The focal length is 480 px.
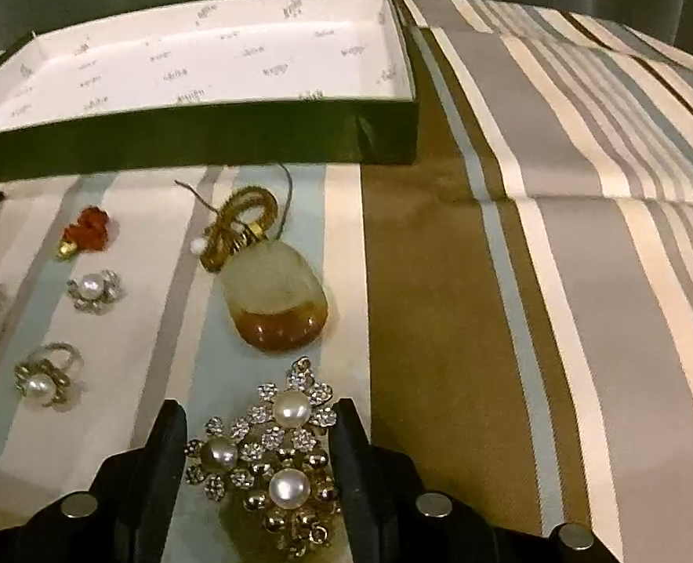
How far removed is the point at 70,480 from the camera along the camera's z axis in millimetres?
123

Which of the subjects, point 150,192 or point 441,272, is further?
point 150,192

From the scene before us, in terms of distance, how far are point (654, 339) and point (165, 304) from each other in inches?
7.48

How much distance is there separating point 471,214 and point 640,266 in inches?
3.20

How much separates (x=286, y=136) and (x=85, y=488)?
167mm

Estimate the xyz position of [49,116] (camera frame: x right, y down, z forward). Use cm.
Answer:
(-20.4, -12.1, 27.8)

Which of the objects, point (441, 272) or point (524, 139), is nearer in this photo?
point (441, 272)

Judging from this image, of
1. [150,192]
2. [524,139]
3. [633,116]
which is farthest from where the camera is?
[633,116]

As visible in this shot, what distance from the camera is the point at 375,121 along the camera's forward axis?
20.5 centimetres

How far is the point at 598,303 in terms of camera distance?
0.559ft

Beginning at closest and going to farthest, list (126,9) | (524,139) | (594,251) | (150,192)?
(594,251) → (150,192) → (524,139) → (126,9)

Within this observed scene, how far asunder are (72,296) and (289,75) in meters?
0.198

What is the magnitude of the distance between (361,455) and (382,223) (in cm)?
12.0

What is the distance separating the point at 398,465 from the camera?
0.297 ft

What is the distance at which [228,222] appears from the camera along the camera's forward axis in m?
0.195

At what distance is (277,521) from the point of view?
10.6 centimetres

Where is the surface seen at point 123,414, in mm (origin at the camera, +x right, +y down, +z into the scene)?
(-71, 43, 140)

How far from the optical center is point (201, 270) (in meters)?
0.182

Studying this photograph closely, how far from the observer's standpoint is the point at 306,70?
29.4 cm

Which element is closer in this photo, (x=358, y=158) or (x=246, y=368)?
(x=246, y=368)

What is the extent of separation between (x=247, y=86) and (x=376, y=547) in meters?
0.277

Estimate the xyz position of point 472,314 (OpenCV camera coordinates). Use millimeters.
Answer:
(45, 11, 168)

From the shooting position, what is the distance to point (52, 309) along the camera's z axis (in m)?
0.168
